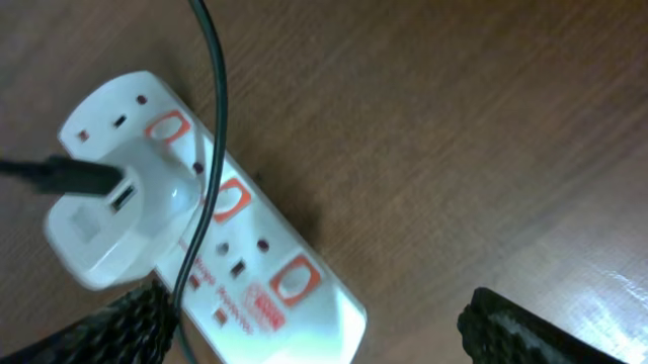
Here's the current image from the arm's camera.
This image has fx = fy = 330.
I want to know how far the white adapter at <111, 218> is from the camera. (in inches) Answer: 5.7in
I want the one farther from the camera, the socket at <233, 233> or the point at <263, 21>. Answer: The point at <263, 21>
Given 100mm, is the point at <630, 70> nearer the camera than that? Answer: No
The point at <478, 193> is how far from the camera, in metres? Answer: 0.176m
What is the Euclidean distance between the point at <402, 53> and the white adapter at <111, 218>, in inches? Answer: 6.9in
